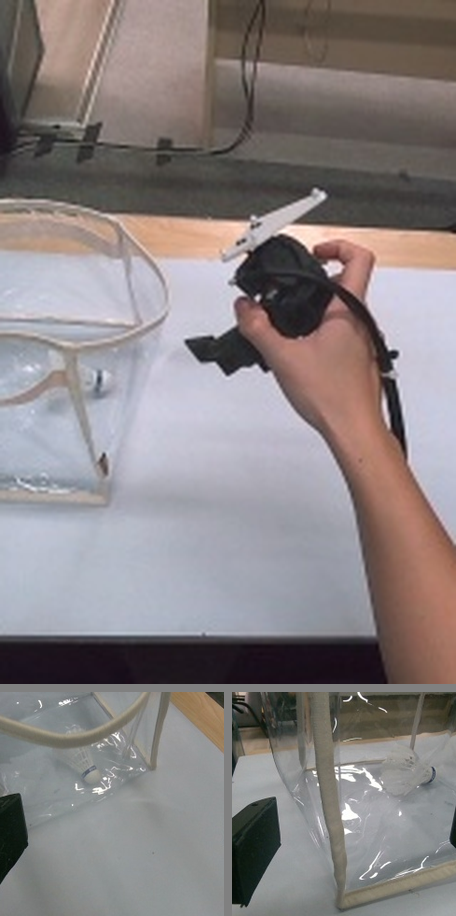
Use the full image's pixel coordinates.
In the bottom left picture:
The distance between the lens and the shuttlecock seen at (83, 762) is 33.7 centimeters.
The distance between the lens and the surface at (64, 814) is 30.1 centimeters.
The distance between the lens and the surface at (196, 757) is 34.2 centimeters.
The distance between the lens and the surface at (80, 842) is 28.6 centimeters.
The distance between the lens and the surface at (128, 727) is 36.7 centimeters.
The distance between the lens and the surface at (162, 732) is 36.3 centimeters.
